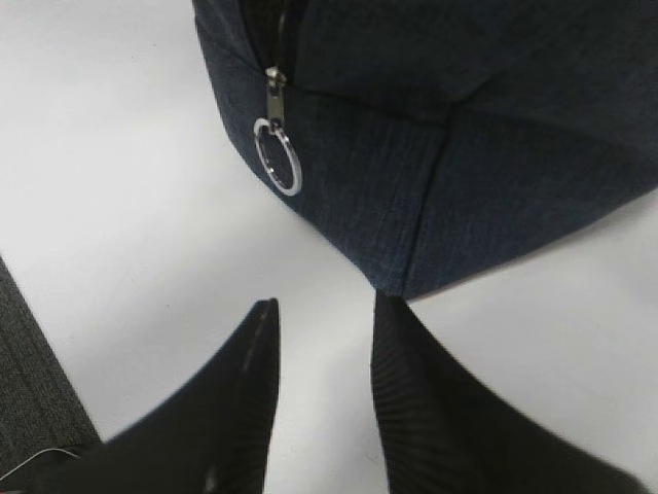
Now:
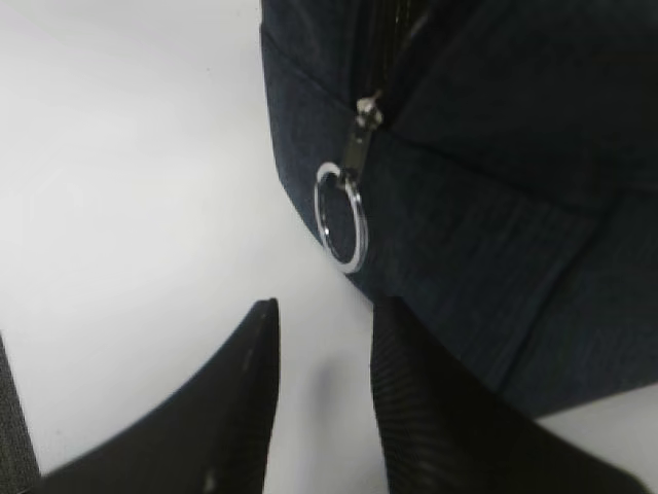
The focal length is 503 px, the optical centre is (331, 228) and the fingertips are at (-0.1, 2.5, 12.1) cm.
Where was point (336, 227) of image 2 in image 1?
[278, 165]
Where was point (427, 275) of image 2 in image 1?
[343, 184]
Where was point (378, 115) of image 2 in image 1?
[283, 77]
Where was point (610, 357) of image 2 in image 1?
[483, 233]
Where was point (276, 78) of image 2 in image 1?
[210, 57]
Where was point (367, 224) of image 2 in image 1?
[297, 157]
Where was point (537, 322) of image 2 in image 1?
[422, 210]
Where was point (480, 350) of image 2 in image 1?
[387, 237]
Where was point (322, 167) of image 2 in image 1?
[256, 123]
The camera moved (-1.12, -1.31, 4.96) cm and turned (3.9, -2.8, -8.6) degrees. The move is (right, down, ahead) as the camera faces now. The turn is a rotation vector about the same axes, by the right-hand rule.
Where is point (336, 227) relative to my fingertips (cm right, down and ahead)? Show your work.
In image 1: (278, 165)
Lens distortion: small
Corrected for the turn = (278, 165) rotated by (-3.9, 2.8, 8.6) degrees = (310, 194)
Shift in y = 194 − 227 = -33 px
Pixels from centre = 194 − 228 = -34 px
Depth = (focal length × move down − pixels from centre × move ahead) ÷ shift = (503 × (-1.31) − (-34) × 4.96) ÷ (-33) = (-658.93 − (-168.64)) ÷ (-33) = -490.29 ÷ (-33) = 14.9 cm
Right of the camera = (x − centre x) × depth ÷ focal length = (336 − 331) × 14.9 ÷ 503 = 0.1 cm
Down from the camera = (y − centre y) × depth ÷ focal length = (227 − 228) × 14.9 ÷ 503 = 0.0 cm
From the fingertips = (right, down, depth) − fingertips = (0.1, 0.0, 14.9) − (-0.1, 2.5, 12.1) = (0.2, -2.5, 2.8) cm
Would the fingertips close on that exact spot? no
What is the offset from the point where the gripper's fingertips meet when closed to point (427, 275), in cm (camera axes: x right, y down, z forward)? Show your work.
In image 1: (343, 184)
Lens distortion: small
Corrected for the turn = (343, 184) rotated by (-3.9, 2.8, 8.6) degrees = (371, 222)
Shift in x = 371 − 427 = -56 px
Pixels from centre = 371 − 331 = 40 px
Depth = (focal length × move right − pixels from centre × move ahead) ÷ shift = (503 × (-1.12) − 40 × 4.96) ÷ (-56) = (-563.36 − 198.4) ÷ (-56) = -761.76 ÷ (-56) = 13.6 cm
Right of the camera = (x − centre x) × depth ÷ focal length = (427 − 331) × 13.6 ÷ 503 = 2.6 cm
Down from the camera = (y − centre y) × depth ÷ focal length = (275 − 228) × 13.6 ÷ 503 = 1.3 cm
From the fingertips = (right, down, depth) − fingertips = (2.6, 1.3, 13.6) − (-0.1, 2.5, 12.1) = (2.7, -1.2, 1.5) cm
Would the fingertips close on that exact spot? no
